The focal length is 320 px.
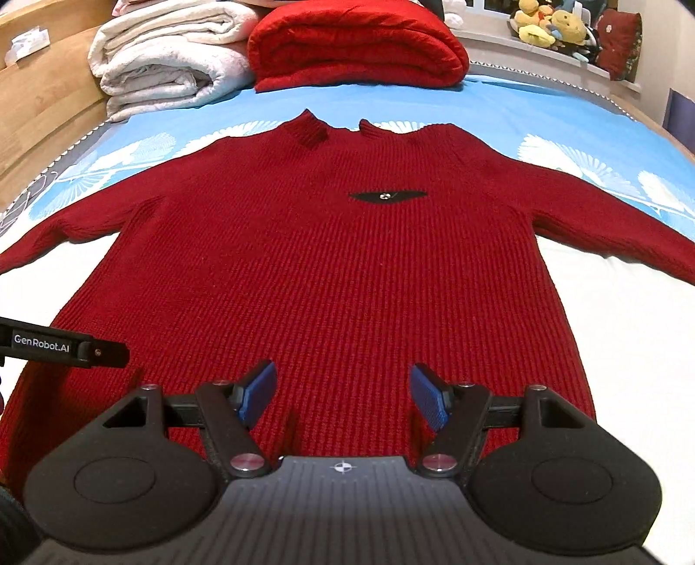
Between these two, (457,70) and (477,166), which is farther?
(457,70)

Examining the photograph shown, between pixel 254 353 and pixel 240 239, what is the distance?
13.8cm

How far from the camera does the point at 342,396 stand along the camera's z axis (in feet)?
0.696

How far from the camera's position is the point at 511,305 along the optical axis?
24.5cm

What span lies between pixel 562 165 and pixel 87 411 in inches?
28.18

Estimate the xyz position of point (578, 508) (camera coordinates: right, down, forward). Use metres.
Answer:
(0.042, 0.038, 0.037)

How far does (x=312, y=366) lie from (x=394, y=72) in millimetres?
804

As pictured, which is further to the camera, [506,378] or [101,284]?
[101,284]

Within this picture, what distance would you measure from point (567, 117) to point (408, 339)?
0.842m

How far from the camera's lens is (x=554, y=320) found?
0.747ft

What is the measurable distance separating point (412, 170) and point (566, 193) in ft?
0.685

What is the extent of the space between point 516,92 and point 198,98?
0.929 metres

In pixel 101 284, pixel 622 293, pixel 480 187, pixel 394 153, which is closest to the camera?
pixel 622 293

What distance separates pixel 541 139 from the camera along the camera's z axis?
1.653 ft

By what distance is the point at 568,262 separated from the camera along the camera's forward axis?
280mm

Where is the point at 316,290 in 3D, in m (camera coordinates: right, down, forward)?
(-0.022, -0.002, 0.272)

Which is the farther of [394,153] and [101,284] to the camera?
[394,153]

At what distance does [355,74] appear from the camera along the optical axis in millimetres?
718

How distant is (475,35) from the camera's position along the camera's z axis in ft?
3.010

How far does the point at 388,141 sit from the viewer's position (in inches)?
16.96

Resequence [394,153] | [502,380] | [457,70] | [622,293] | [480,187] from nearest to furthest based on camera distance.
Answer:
[502,380], [622,293], [480,187], [394,153], [457,70]

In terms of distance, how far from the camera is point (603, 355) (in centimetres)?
20.9

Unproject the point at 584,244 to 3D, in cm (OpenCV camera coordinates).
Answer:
(27.0, -5.4, 28.8)
